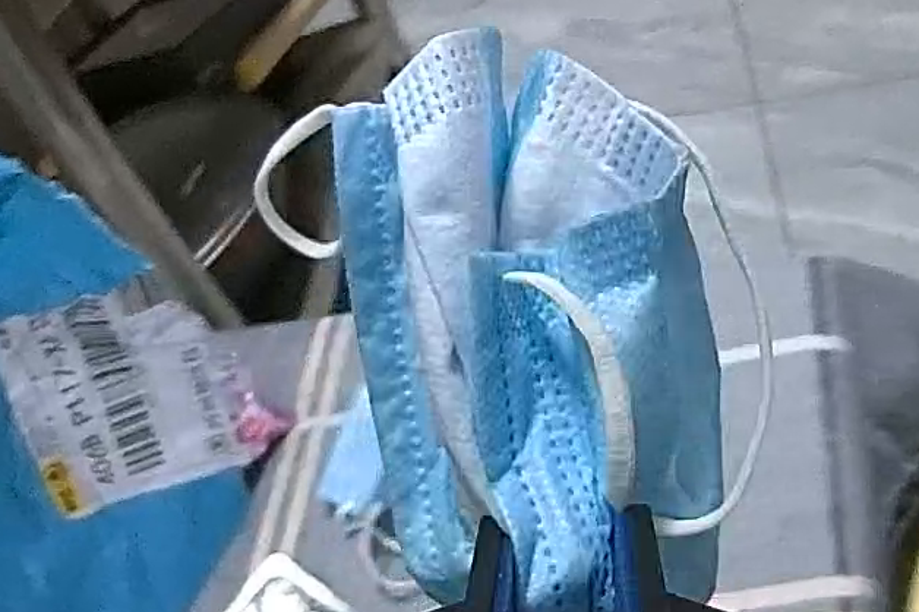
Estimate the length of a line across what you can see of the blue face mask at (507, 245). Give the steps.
Actual size ≈ 7.0 cm
Opposite edges: (426, 45), (615, 507)
Size in pixels = √((615 − 426)² + (507 − 45)²) = 499 px
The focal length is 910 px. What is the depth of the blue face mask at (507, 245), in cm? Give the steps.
Distance = focal length × actual size / size in pixels = 910 × 7.0 / 499 = 12.8 cm
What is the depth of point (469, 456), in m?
0.12
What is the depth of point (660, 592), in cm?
10.2
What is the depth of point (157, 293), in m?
0.23
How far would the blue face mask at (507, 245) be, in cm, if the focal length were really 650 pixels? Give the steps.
Distance = focal length × actual size / size in pixels = 650 × 7.0 / 499 = 9.1 cm
